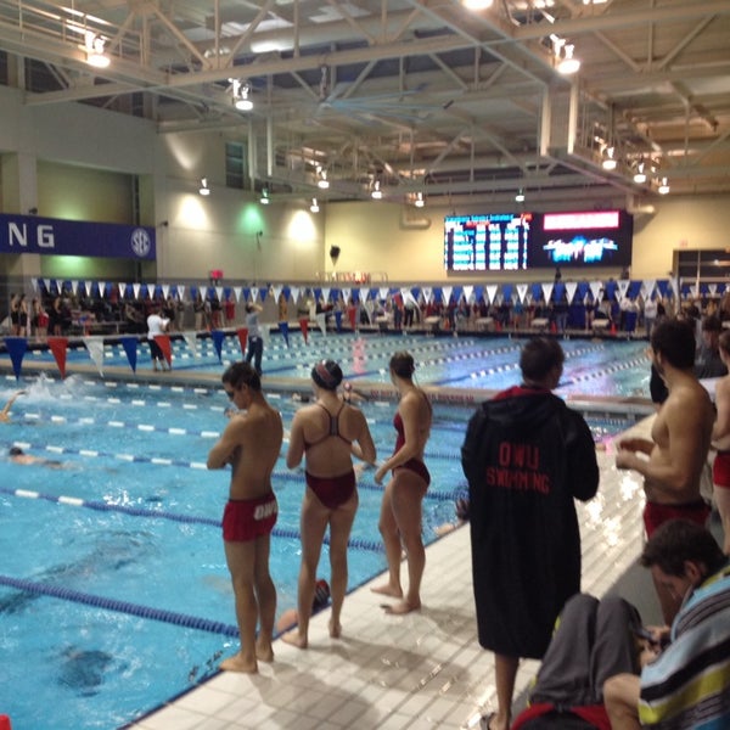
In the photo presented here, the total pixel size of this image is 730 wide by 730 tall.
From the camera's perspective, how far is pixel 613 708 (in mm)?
1993

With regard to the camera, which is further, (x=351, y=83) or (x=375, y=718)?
(x=351, y=83)

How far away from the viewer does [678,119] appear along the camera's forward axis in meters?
20.6

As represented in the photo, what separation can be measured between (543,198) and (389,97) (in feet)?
47.4

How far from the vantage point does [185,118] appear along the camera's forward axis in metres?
24.5

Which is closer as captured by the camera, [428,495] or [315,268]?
[428,495]

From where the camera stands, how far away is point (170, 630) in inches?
183

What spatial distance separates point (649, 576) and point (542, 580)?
6.21 feet

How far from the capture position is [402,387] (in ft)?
13.4

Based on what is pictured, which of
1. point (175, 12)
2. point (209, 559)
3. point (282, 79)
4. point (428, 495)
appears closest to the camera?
point (209, 559)

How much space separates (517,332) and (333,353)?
8.64 meters

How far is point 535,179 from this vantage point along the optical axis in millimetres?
23469

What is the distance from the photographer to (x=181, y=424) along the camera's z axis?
11.2 metres

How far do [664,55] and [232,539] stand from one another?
12.8 metres

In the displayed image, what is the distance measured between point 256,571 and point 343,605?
0.97 meters

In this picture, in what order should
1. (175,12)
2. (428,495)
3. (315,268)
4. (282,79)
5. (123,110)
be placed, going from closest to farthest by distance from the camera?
1. (428,495)
2. (175,12)
3. (282,79)
4. (123,110)
5. (315,268)

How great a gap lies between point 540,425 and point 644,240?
26.8 meters

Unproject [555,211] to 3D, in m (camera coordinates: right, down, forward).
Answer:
(6.97, -5.63, 28.28)

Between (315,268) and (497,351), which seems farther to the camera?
(315,268)

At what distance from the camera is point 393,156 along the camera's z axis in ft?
94.5

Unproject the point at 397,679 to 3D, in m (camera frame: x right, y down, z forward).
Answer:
(0.15, 1.45, 3.56)

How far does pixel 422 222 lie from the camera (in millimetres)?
31125

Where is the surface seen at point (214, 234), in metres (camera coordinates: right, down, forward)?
(-5.30, -4.61, 27.25)
